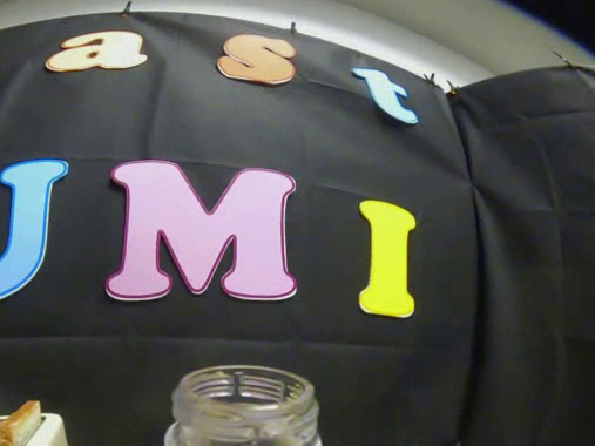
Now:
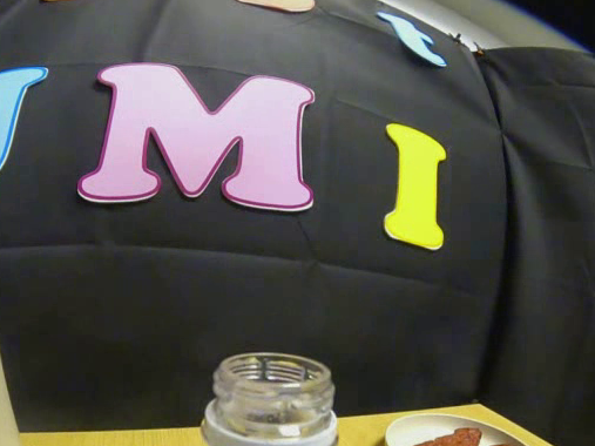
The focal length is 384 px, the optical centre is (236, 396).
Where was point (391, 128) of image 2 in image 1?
[364, 205]
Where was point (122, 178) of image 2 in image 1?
[141, 279]
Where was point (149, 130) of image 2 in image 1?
[159, 233]
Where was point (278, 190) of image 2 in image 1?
[267, 282]
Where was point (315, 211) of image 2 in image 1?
[298, 297]
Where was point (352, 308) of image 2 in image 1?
[334, 376]
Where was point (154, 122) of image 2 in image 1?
[162, 224]
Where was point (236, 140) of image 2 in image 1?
[231, 238]
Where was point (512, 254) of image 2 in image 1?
[484, 307]
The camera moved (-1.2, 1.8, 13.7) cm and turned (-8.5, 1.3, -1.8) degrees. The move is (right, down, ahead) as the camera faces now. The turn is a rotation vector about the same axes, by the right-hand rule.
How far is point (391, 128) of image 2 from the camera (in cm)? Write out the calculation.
Same point in image 1: (364, 205)
Lens distortion: too large to triangulate
Depth by eye ~ 51.1 cm
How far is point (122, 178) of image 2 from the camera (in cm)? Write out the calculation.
Same point in image 1: (141, 279)
Lens distortion: too large to triangulate
Depth by eye ~ 41.6 cm
